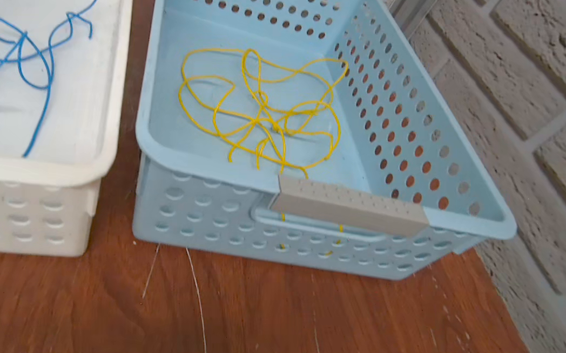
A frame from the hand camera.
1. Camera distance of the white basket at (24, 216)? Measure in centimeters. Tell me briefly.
Approximately 14.0 cm.
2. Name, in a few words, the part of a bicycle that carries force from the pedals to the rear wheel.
The chain
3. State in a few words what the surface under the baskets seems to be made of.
Reddish-brown wood
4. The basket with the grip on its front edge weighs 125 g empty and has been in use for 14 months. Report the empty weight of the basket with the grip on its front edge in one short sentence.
The basket weighs 125 g when empty.
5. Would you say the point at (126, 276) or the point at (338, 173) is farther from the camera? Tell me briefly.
The point at (338, 173) is further.
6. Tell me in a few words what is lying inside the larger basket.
Tangled yellow strands
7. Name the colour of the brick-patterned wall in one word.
Grey
